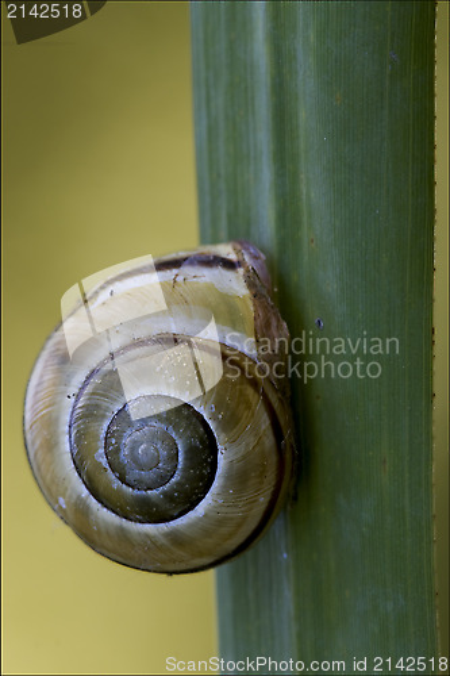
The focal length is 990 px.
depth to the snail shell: 2.5 inches.
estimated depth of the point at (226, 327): 2.7 inches.
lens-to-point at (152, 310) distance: 2.7 inches.
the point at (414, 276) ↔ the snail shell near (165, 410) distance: 0.7 inches.
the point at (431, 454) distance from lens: 2.5 inches.
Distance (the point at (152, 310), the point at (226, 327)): 0.2 inches.
